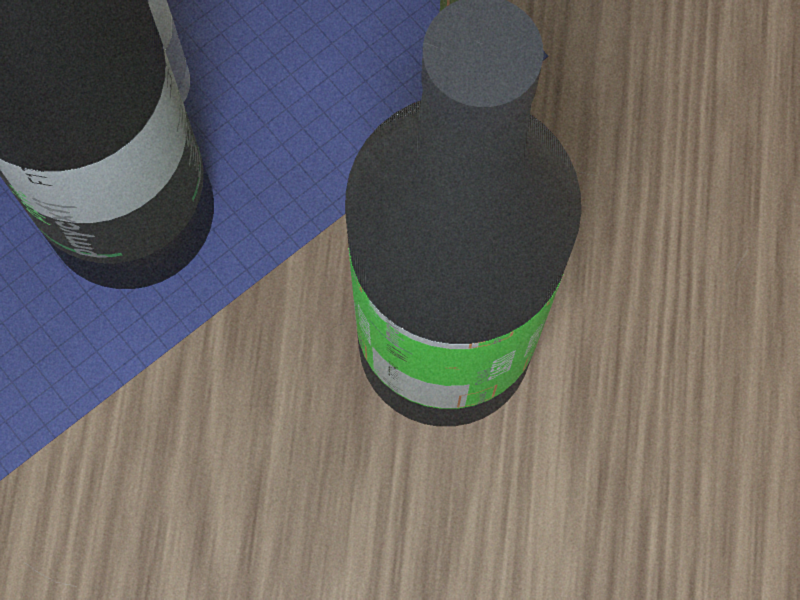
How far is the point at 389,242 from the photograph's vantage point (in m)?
0.47

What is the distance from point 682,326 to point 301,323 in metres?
0.17

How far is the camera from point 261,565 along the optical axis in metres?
0.64

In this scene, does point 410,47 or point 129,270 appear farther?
point 410,47

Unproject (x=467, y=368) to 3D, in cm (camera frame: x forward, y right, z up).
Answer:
(54.8, 2.4, -2.5)

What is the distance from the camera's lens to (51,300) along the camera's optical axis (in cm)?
67.1

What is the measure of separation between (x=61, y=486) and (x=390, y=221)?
0.26 m

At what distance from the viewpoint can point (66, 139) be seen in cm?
50.2

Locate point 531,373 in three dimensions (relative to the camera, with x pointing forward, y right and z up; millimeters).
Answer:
(663, 57, -32)

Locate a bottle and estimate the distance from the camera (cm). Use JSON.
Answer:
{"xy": [460, 222], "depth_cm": 44.3}

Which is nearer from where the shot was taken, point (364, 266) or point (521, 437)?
point (364, 266)

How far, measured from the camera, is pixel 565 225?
47.5cm

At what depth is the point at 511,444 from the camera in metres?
0.66

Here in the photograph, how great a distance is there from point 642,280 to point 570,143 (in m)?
0.07

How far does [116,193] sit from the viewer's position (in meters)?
0.56

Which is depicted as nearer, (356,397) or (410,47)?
(356,397)

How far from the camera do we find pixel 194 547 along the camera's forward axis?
643mm

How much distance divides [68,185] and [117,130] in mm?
37
